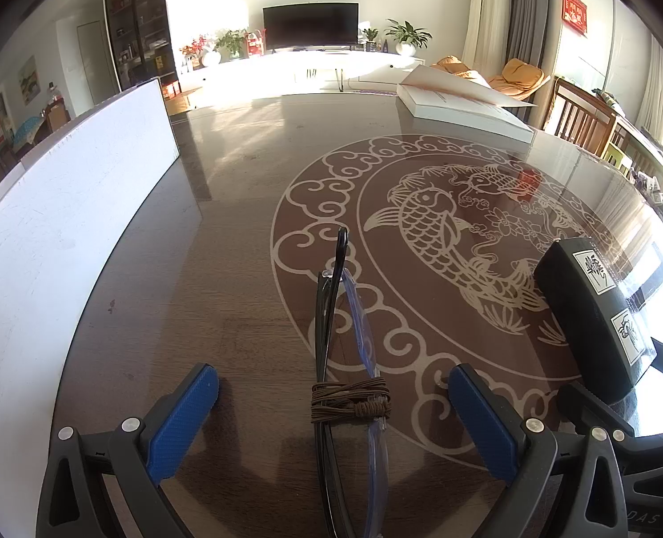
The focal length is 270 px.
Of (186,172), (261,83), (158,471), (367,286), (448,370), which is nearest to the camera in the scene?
(158,471)

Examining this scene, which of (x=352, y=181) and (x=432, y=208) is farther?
(x=352, y=181)

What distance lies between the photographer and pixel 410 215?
17.7 centimetres

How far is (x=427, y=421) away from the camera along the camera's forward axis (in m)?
0.095

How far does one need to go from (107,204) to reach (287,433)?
0.198 meters

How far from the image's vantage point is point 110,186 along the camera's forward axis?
0.151 meters

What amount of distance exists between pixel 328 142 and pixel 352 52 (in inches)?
99.41

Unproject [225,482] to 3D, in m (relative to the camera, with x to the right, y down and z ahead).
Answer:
(-0.043, 0.084, 0.078)

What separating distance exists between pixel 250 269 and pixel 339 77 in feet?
8.627

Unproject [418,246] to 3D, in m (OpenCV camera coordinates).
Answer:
(0.052, -0.014, 0.158)

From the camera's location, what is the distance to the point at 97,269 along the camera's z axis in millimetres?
142

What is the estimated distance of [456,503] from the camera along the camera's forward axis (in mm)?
70

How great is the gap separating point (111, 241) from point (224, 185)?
0.338 feet

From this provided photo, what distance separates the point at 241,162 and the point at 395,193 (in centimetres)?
14.3

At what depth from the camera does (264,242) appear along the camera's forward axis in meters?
0.161

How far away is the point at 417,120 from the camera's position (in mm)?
310

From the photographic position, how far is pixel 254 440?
3.58 inches

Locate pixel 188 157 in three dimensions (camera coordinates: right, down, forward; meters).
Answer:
(-0.155, -0.124, 0.252)

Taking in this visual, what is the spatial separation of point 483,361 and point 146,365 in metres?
0.167

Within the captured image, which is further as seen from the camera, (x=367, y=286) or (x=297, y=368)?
(x=367, y=286)

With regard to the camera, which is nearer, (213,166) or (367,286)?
(367,286)

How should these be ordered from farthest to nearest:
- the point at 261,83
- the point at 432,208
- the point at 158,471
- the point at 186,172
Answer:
the point at 261,83
the point at 186,172
the point at 432,208
the point at 158,471

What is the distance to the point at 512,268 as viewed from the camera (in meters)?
0.148
